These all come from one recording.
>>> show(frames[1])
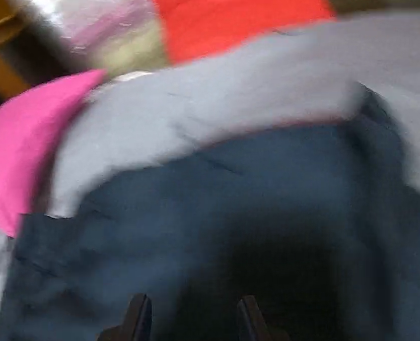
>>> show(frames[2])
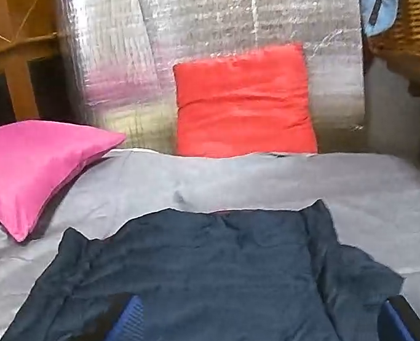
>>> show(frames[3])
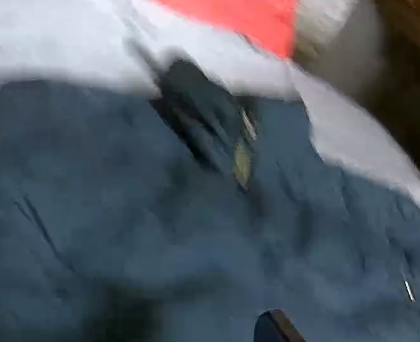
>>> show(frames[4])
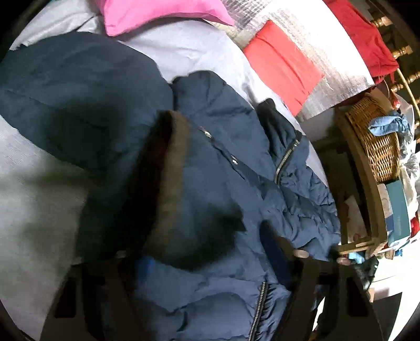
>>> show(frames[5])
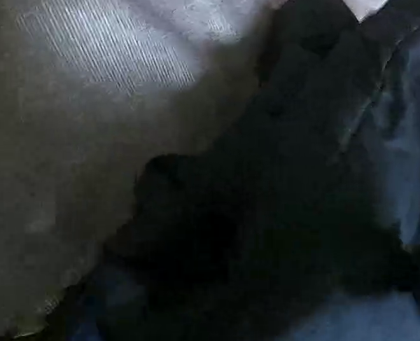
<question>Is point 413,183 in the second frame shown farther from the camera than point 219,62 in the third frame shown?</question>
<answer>Yep.</answer>
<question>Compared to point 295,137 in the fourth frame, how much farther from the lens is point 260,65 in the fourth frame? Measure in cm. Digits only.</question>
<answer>24.1</answer>
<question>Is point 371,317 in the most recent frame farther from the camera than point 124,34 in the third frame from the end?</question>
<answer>Nope.</answer>
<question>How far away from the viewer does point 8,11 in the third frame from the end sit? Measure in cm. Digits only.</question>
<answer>37.4</answer>
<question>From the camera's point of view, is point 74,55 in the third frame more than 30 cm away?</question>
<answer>Yep.</answer>
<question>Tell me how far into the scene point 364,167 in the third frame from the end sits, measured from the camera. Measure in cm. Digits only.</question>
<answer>52.0</answer>
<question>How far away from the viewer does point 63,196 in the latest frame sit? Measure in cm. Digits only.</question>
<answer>11.2</answer>
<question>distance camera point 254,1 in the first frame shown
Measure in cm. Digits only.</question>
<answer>58.9</answer>
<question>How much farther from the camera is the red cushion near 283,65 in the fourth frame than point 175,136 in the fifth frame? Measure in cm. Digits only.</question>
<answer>36.4</answer>
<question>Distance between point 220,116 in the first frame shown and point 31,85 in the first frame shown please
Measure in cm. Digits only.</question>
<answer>64.2</answer>
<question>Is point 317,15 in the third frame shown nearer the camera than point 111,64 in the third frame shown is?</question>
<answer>Nope.</answer>
